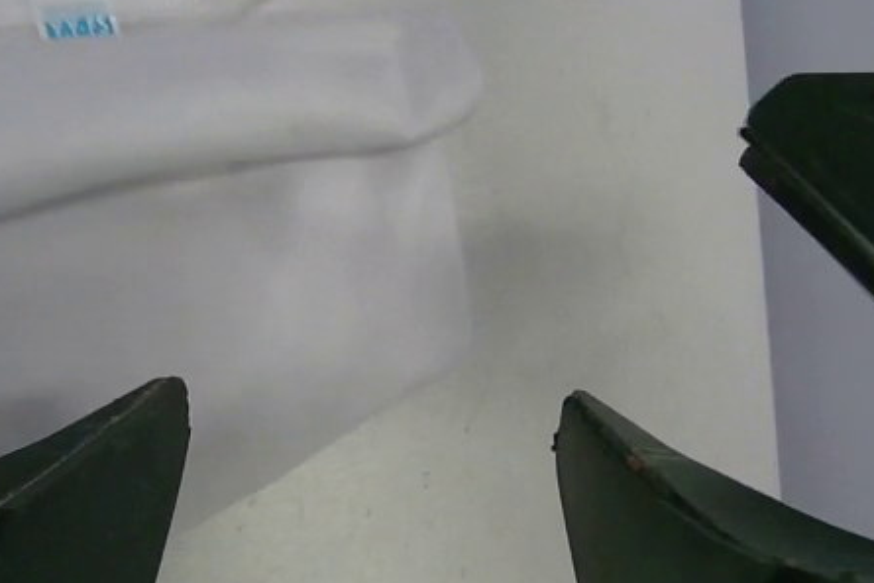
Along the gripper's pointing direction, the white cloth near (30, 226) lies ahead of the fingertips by 0.084 m.
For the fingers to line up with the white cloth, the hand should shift 0.106 m to the left.
